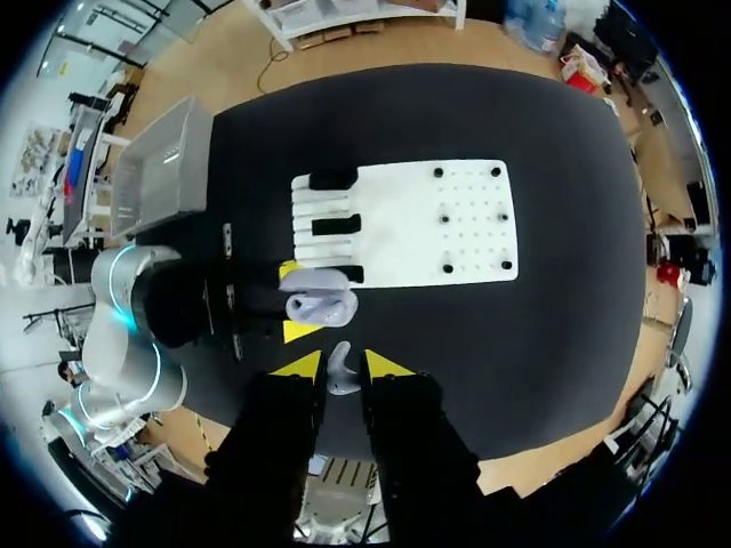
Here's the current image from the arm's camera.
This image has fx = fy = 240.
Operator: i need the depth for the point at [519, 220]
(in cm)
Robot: The camera is 26.0 centimeters from the point at [519, 220].
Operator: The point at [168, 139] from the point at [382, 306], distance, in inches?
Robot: Looks like 22.9 inches.
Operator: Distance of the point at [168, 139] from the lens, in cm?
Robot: Estimated at 38.1 centimeters.
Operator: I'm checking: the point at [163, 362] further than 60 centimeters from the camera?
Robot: no
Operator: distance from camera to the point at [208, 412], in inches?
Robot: Estimated at 16.4 inches.
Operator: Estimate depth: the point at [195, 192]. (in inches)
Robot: I'd estimate 13.4 inches.
